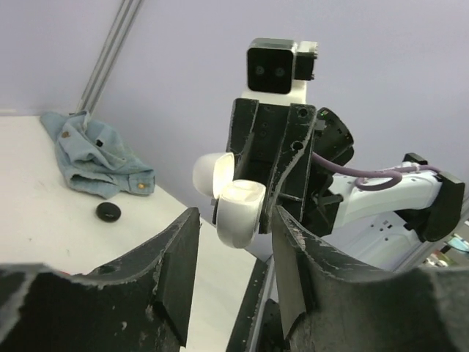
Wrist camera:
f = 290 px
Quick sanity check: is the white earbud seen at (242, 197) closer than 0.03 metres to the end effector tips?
yes
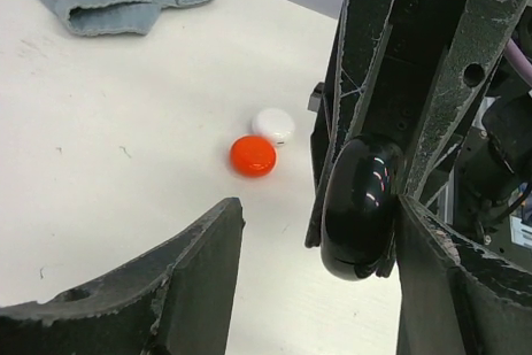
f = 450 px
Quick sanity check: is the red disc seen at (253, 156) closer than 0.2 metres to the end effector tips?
no
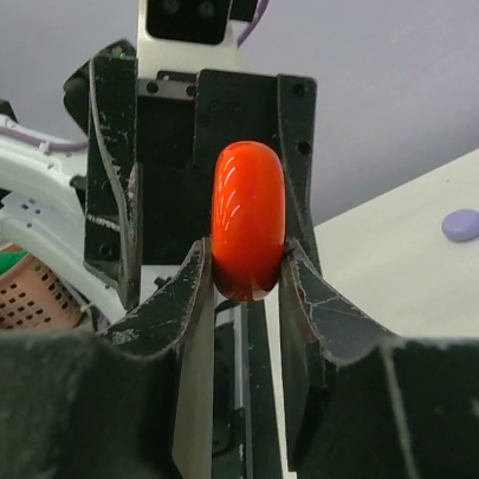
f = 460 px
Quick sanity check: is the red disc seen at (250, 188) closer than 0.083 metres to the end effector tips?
yes
